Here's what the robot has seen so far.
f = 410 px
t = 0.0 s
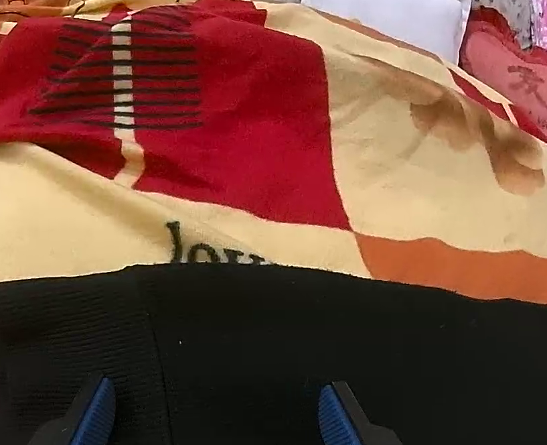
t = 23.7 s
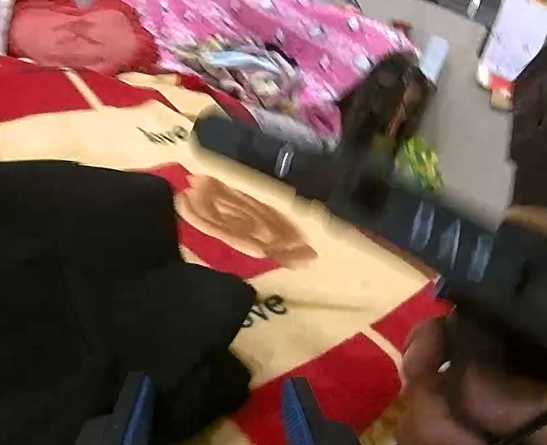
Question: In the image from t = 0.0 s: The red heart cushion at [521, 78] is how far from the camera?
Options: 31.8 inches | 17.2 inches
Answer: 31.8 inches

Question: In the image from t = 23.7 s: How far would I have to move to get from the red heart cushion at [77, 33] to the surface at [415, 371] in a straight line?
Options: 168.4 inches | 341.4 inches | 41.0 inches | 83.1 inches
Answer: 41.0 inches

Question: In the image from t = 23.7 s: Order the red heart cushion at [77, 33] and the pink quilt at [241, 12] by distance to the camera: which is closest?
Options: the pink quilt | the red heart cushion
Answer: the red heart cushion

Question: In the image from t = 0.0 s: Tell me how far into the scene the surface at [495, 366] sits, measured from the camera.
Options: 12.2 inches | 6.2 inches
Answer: 6.2 inches

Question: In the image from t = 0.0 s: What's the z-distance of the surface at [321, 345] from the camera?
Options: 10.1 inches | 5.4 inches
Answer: 5.4 inches

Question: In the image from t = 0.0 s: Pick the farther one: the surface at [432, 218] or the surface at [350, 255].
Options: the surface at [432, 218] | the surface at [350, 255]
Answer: the surface at [432, 218]

